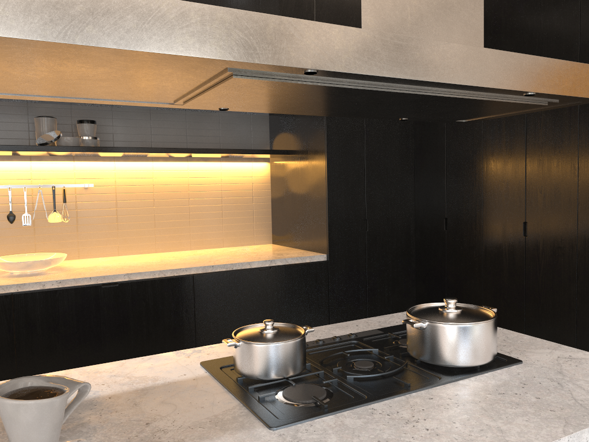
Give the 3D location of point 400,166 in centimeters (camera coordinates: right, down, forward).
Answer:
(89, -46, 431)

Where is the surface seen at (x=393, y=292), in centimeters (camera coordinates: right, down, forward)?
(84, 61, 434)

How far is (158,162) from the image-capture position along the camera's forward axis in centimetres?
435

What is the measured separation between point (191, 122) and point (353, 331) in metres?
3.12

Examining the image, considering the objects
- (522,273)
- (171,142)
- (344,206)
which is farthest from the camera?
(171,142)

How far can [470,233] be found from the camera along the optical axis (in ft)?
12.7

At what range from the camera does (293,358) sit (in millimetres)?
1372

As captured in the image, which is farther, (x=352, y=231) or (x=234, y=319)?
(x=352, y=231)

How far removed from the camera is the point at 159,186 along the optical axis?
437 cm

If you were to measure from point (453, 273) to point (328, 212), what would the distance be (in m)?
1.11

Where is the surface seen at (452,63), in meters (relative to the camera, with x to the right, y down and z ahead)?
(0.36, -0.35, 1.15)

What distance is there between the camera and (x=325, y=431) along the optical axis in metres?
1.10

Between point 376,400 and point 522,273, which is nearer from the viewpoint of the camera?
point 376,400

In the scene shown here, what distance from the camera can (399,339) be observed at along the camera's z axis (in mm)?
1728

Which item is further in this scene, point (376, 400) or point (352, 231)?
point (352, 231)

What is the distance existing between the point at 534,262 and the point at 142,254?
3.02 m

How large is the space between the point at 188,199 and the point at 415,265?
206 centimetres

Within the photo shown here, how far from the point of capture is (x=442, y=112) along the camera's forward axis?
5.07 feet

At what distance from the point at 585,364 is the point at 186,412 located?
1122 mm

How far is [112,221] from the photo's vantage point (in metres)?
4.20

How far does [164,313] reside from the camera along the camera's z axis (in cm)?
342

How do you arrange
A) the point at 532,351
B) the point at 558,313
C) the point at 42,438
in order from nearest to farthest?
the point at 42,438, the point at 532,351, the point at 558,313

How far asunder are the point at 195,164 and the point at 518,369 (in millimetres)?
3541
